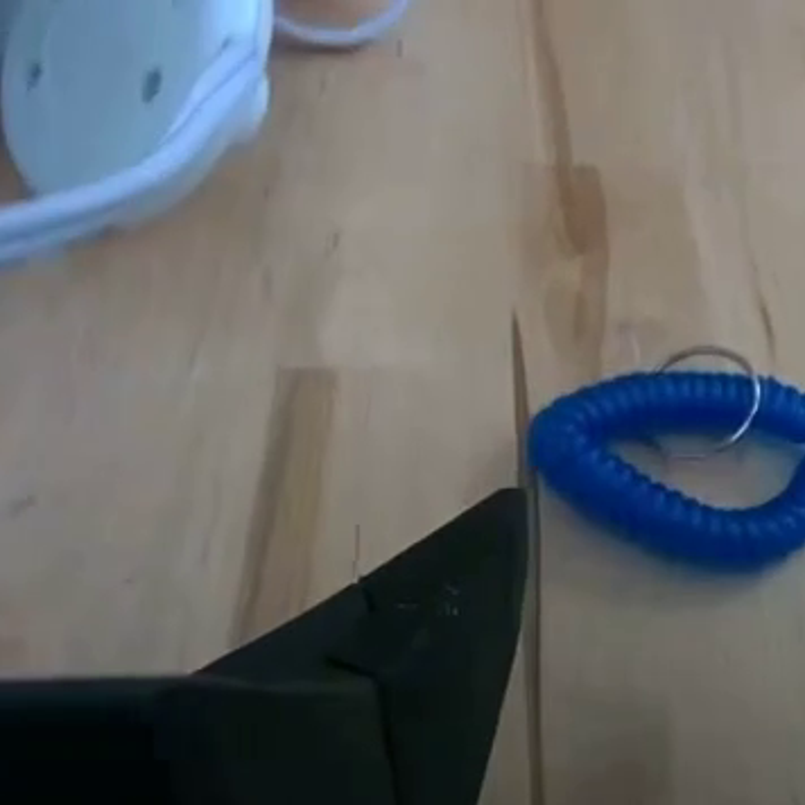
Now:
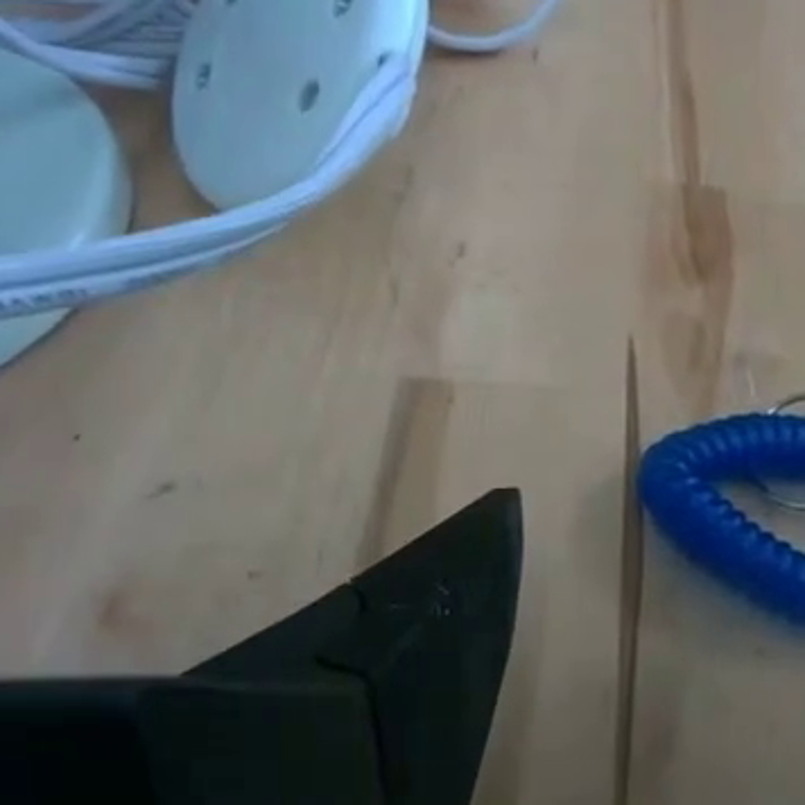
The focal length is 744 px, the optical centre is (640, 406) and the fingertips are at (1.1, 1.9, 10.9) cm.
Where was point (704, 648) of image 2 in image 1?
[602, 595]
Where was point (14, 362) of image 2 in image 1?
out of view
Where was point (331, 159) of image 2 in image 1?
[175, 139]
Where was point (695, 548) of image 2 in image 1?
[589, 504]
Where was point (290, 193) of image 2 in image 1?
[130, 174]
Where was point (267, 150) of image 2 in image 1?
[108, 139]
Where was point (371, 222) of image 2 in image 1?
[239, 219]
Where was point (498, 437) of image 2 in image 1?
[386, 420]
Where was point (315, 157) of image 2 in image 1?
[158, 138]
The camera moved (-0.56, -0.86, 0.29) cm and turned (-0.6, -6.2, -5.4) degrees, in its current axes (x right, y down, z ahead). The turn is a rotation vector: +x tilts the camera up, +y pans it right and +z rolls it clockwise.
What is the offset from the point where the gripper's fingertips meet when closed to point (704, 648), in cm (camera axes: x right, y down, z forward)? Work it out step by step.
Same point in image 1: (602, 595)
Lens distortion: small
Without the rotation = (602, 595) rotated by (0.6, 6.2, 5.4) degrees = (665, 586)
Disparity in y = 586 − 648 = -62 px
Pixels from centre = 586 − 406 = 180 px
Depth = (focal length × move down − pixels from centre × move ahead) / disparity = (744 × (-0.86) − 180 × 0.29) / (-62) = (-639.84 − 52.2) / (-62) = -692.04 / (-62) = 11.2 cm
Right of the camera = (x − centre x) × depth / focal length = (704 − 640) × 11.2 / 744 = 1.0 cm
Down from the camera = (y − centre y) × depth / focal length = (648 − 406) × 11.2 / 744 = 3.6 cm
From the fingertips = (right, down, depth) − fingertips = (1.0, 3.6, 11.2) − (1.1, 1.9, 10.9) = (-0.1, 1.7, 0.3) cm
Would closing now pinch that exact spot? maybe
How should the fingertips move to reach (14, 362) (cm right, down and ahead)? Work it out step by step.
Same point in image 1: out of view, so can't triangulate
Depth ≈ 13.3 cm
Right of the camera ≈ -11.4 cm
Down from the camera ≈ -0.8 cm
From the fingertips = (right, down, depth) − fingertips = (-11.4, -0.8, 13.3) − (1.1, 1.9, 10.9) = (-12.5, -2.7, 2.4) cm
Would closing now pinch that exact spot? no
